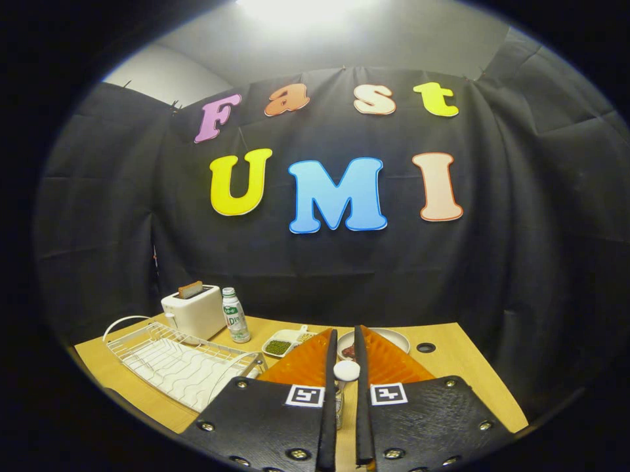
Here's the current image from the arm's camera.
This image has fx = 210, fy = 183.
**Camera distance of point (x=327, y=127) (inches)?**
About 29.5 inches.

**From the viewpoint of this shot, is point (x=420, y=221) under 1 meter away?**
Yes.

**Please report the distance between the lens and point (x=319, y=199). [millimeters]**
The camera is 756 millimeters from point (x=319, y=199).

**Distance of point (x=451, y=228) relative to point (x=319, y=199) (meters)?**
approx 0.493 meters

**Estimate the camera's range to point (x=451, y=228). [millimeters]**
Close to 658 millimeters.

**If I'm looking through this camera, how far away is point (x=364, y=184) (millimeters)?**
Point (x=364, y=184) sits about 724 millimeters away.

